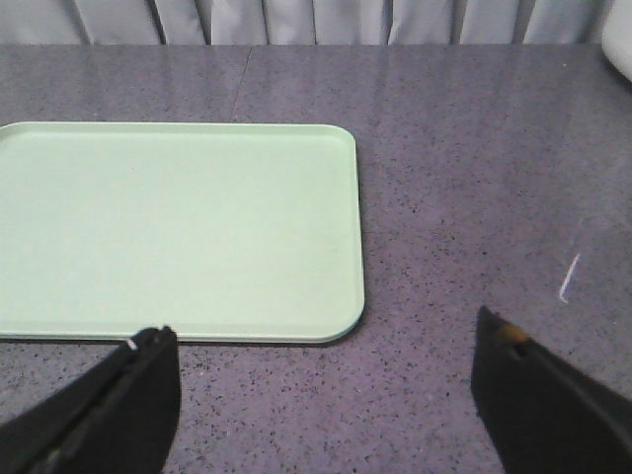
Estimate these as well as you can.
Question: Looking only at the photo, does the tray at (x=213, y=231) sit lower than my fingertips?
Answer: No.

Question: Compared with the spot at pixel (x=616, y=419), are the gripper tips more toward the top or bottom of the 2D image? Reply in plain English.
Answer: The gripper tips are nearer the top of the 2D image than the spot at pixel (x=616, y=419).

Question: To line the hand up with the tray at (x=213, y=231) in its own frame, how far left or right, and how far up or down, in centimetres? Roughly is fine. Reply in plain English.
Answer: Move the gripper 9 centimetres left and 8 centimetres down.

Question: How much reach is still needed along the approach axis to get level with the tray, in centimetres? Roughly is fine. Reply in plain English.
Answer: Estimated 28 centimetres.

